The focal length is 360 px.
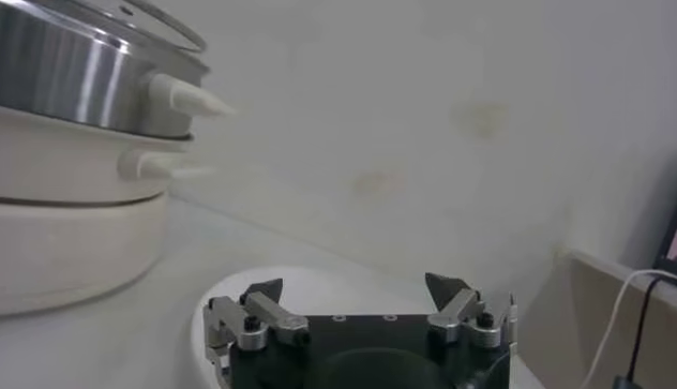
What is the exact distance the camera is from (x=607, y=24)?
1.931 feet

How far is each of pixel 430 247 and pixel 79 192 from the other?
537mm

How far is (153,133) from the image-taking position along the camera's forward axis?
0.963 ft

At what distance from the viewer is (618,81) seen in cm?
60.1

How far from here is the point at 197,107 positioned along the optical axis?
28.3cm

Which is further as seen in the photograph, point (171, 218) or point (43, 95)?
point (171, 218)

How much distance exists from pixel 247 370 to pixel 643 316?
0.55 metres

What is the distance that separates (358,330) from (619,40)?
71.3cm

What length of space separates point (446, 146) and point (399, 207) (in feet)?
0.44

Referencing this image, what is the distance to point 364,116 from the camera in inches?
24.36

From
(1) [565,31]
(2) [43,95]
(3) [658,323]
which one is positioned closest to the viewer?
(2) [43,95]

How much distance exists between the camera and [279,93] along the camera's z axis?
0.62m

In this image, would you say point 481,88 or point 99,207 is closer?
point 99,207

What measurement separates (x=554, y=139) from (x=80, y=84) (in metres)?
0.67

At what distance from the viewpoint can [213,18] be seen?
0.60 m

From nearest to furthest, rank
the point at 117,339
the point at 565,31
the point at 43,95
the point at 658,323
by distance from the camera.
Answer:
1. the point at 43,95
2. the point at 117,339
3. the point at 658,323
4. the point at 565,31

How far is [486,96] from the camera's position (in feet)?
2.00

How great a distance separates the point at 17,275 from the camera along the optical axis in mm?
245

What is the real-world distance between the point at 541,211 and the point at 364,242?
12.79 inches

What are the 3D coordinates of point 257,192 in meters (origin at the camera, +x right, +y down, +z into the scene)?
(-0.145, -0.004, 0.641)

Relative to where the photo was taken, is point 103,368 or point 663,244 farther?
point 663,244

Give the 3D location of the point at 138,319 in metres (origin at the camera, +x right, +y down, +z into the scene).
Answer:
(-0.169, 0.106, 0.298)

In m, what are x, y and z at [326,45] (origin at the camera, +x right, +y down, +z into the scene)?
(-0.021, -0.252, 0.604)
